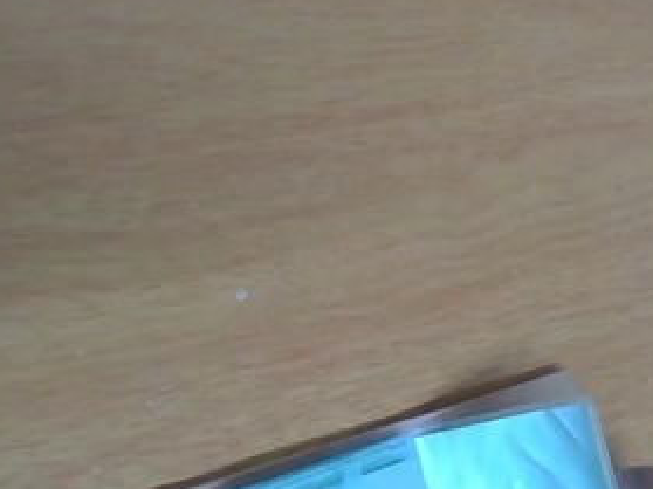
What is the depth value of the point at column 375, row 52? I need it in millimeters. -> Approximately 326 mm.
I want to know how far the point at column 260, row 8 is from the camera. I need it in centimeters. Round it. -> Close to 31 cm.
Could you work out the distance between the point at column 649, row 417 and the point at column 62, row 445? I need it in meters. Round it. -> It's about 0.22 m.
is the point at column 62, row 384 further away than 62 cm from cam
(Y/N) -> N.
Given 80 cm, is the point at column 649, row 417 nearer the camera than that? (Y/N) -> Y.
